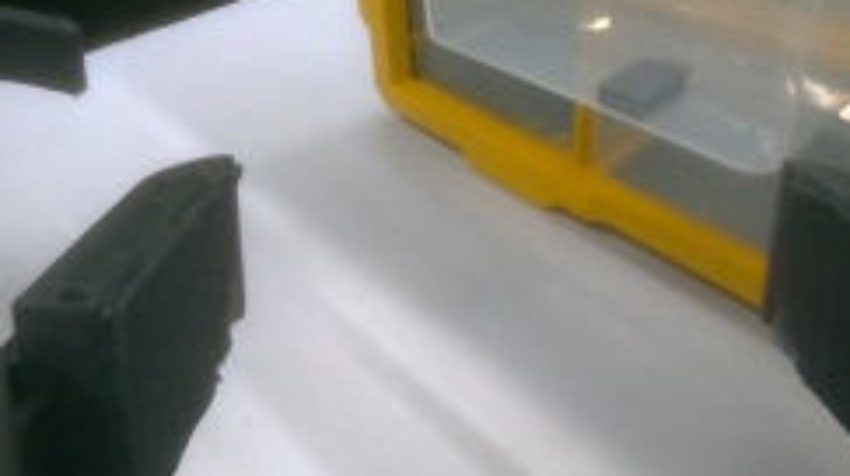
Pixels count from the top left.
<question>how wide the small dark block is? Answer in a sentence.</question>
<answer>A gripper closing on the small dark block needs an opening of about 1.4 cm.</answer>
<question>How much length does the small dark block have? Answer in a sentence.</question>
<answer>In real life, the small dark block is about 2.0 cm long.</answer>
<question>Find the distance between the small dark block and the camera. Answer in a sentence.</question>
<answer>Measured from the camera, the small dark block is 18.6 cm away.</answer>
